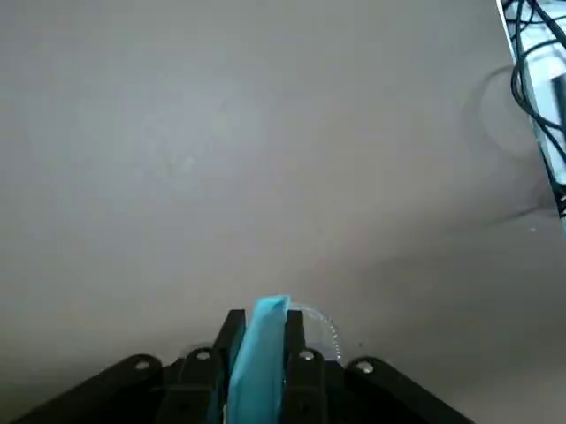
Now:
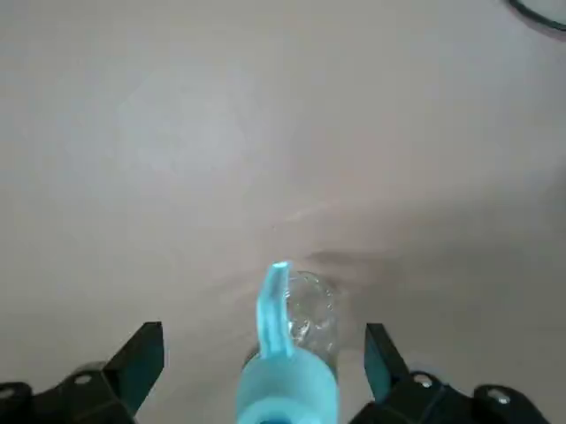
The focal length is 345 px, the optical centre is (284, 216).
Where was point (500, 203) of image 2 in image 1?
[425, 123]
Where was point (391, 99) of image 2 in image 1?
[331, 48]
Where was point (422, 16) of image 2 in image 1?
out of view
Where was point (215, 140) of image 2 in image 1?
[197, 94]
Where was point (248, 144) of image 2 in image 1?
[224, 95]
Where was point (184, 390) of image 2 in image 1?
[190, 305]
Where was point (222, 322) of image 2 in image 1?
[216, 244]
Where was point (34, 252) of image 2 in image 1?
[60, 202]
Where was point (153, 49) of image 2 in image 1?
[142, 26]
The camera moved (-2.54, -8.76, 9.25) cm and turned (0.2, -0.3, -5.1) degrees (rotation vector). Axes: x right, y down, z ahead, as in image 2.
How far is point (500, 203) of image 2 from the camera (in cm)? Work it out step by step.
In image 1: (425, 123)
Lens distortion: small
With the camera's turn undone = (425, 123) rotated by (-0.2, 0.3, 5.1) degrees = (435, 137)
Disparity in y = 137 - 203 = -66 px
Pixels from centre = 137 - 216 = -79 px
Depth = (focal length × move down - pixels from centre × move ahead) / disparity = (345 × (-8.76) - (-79) × 9.25) / (-66) = (-3022.2 - (-730.75)) / (-66) = -2291.45 / (-66) = 34.7 cm
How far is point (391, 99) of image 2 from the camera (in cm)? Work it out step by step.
In image 1: (331, 48)
Lens distortion: small
With the camera's turn undone = (331, 48) rotated by (-0.2, 0.3, 5.1) degrees = (347, 54)
Disparity in y = 54 - 99 = -45 px
Pixels from centre = 54 - 216 = -162 px
Depth = (focal length × move down - pixels from centre × move ahead) / disparity = (345 × (-8.76) - (-162) × 9.25) / (-45) = (-3022.2 - (-1498.5)) / (-45) = -1523.7 / (-45) = 33.9 cm
